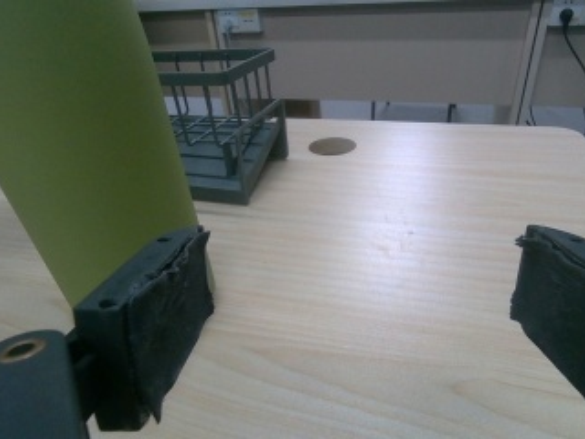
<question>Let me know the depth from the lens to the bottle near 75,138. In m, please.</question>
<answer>about 0.149 m</answer>
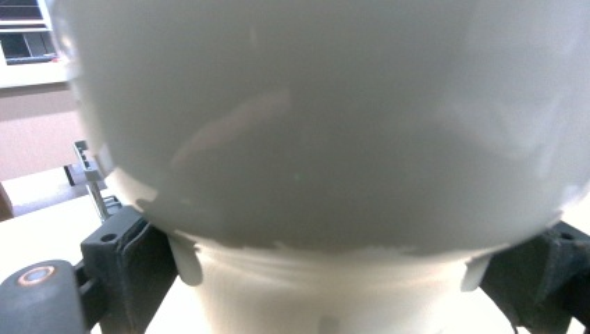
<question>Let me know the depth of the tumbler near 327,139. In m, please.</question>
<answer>about 0.043 m</answer>
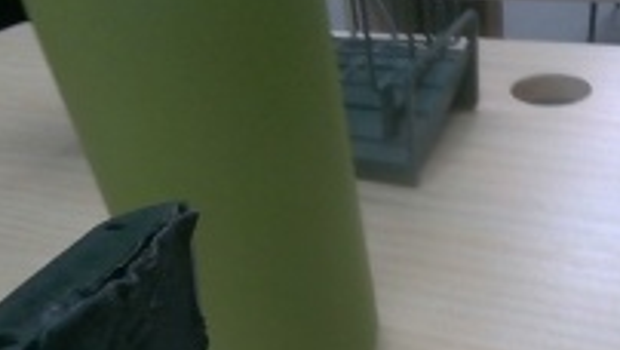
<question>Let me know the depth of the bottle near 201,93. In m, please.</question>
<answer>about 0.159 m</answer>
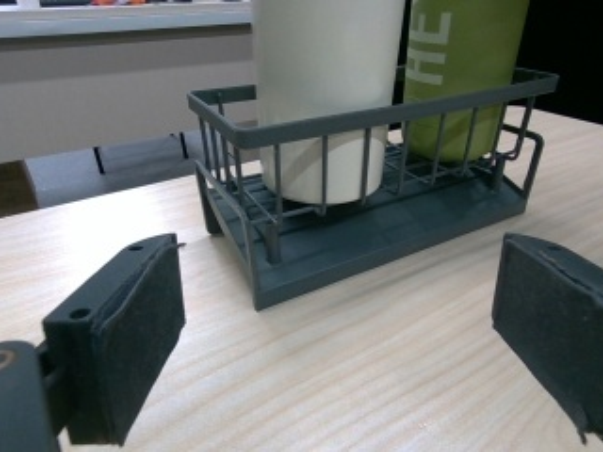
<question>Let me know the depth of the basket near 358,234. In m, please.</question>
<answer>about 0.267 m</answer>
